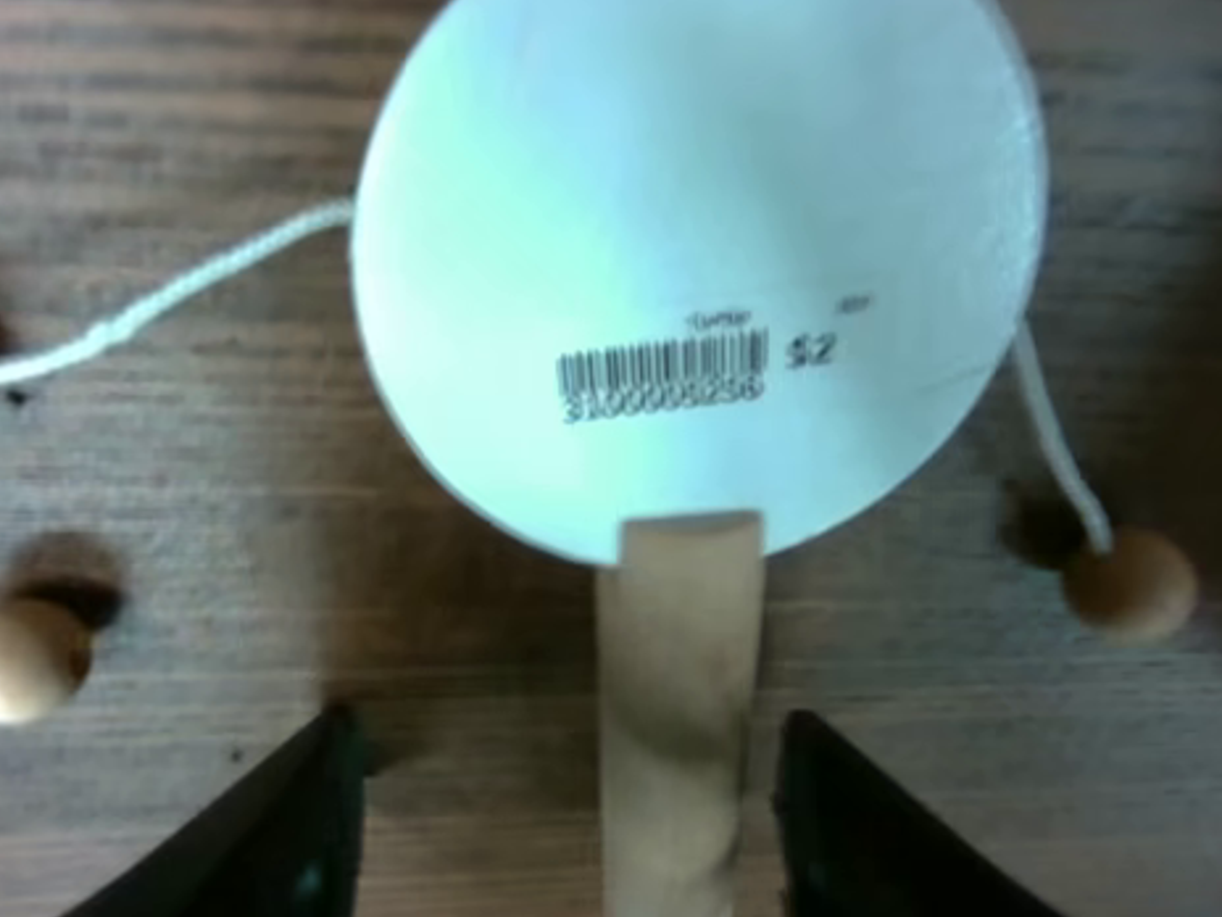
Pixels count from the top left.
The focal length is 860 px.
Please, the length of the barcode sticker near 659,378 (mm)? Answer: 17 mm end to end.
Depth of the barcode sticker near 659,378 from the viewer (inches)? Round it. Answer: Looks like 3 in.
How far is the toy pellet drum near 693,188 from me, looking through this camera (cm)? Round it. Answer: I'd say 6 cm.
